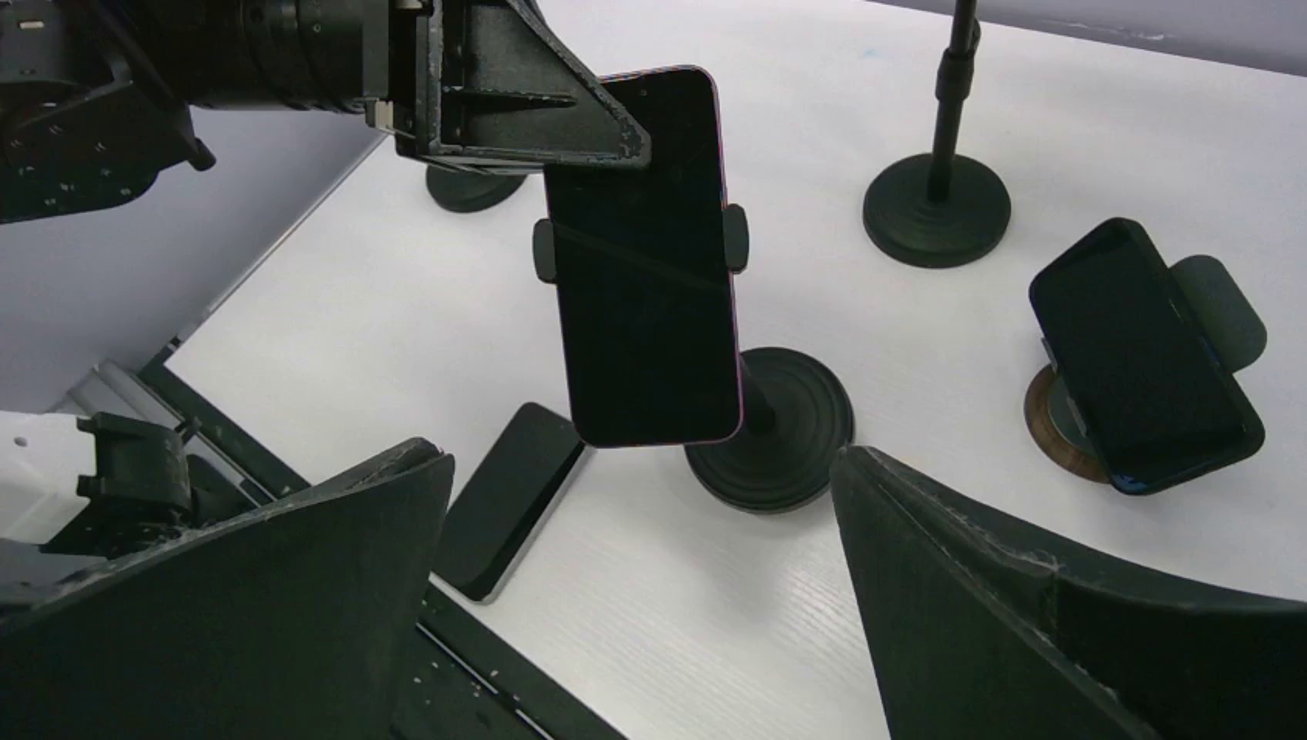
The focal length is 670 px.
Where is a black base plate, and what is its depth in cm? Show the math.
Pixel: (765, 470)
Edges: (732, 505), (819, 364)
Size in pixels = √((819 - 732)² + (505 - 364)²) = 166 px
True size ≈ 11.9 cm
Distance from the camera = focal length · true size / size in pixels = 670 · 11.9 / 166 = 48.0 cm
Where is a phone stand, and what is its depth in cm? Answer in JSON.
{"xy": [1227, 316], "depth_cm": 32.6}
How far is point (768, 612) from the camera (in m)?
0.425
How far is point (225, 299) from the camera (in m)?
0.687
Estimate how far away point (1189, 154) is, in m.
0.519
